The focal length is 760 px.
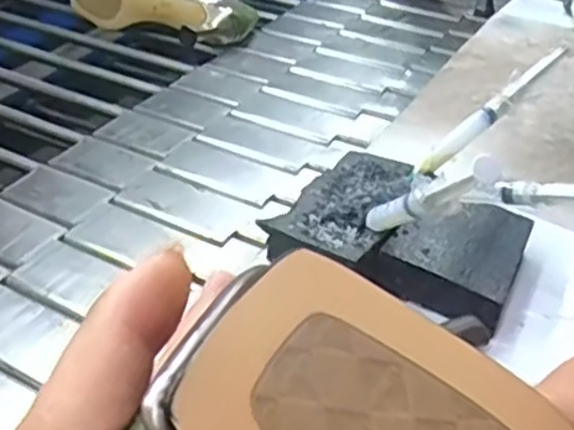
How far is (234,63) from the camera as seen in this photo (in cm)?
95.4

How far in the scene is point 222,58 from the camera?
3.163 ft

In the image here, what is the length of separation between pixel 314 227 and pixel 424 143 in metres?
0.24

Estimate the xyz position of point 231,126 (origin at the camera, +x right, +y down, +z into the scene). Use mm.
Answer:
(-59, -95, 822)

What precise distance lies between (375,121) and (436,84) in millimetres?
80

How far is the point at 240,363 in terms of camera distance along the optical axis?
14.7cm

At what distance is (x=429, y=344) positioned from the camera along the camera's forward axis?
0.597 ft

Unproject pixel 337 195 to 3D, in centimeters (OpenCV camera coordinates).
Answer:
(3.7, -1.4, 56.3)

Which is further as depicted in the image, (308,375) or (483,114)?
(483,114)

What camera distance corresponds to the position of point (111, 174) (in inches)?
29.12

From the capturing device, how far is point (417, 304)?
20.09 inches

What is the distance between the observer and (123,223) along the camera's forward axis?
2.235 ft

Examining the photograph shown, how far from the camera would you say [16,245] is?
0.65 m

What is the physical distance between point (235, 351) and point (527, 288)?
0.41 meters

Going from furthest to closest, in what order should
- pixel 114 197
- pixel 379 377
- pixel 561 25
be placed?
pixel 561 25 → pixel 114 197 → pixel 379 377

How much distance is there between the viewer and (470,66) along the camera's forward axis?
800 millimetres

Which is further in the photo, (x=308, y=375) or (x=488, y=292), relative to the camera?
(x=488, y=292)

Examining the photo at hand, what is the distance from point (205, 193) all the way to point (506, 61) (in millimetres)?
350

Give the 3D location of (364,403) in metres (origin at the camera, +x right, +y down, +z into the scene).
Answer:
(0.017, 0.041, 0.164)

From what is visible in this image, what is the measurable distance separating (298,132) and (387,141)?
0.11 meters

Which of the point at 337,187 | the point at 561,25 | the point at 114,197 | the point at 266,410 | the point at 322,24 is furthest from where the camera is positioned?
the point at 322,24

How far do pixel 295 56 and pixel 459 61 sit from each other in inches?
9.17

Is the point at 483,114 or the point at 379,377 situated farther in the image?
the point at 483,114
